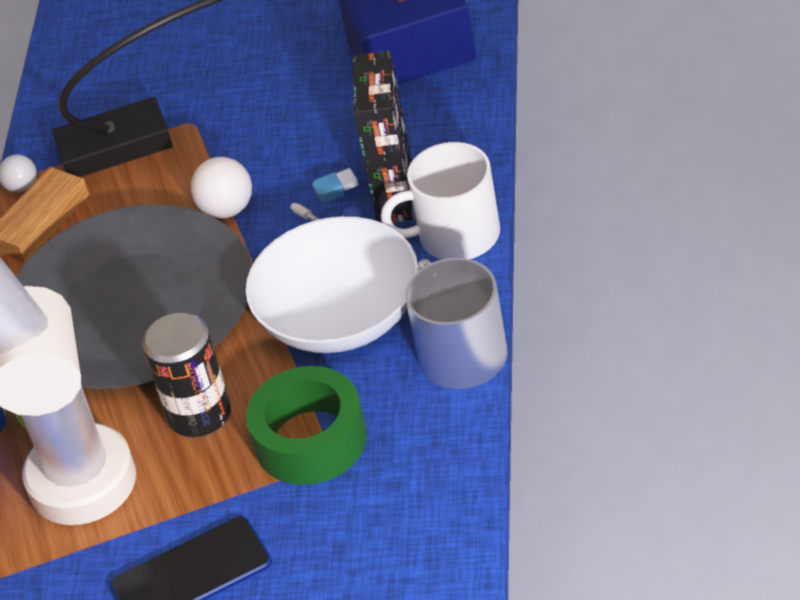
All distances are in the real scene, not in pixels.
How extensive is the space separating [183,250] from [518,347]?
993 millimetres

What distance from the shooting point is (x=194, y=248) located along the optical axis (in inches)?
99.52

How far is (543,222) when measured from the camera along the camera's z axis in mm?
3599

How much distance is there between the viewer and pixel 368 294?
245.1 centimetres

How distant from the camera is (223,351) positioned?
7.968ft

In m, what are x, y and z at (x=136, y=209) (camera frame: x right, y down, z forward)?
(-0.289, -0.099, 2.564)

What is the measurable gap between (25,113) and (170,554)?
718 mm

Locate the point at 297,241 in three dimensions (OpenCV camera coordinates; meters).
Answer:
(-0.108, -0.062, 2.467)

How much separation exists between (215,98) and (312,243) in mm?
321

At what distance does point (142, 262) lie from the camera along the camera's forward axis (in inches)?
99.73

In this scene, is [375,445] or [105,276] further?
[105,276]

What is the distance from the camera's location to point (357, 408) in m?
2.282

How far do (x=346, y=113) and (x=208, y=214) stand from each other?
0.221 meters

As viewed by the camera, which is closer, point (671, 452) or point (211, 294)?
point (211, 294)

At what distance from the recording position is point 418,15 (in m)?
2.631

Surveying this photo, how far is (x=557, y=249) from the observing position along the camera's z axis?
3554 mm
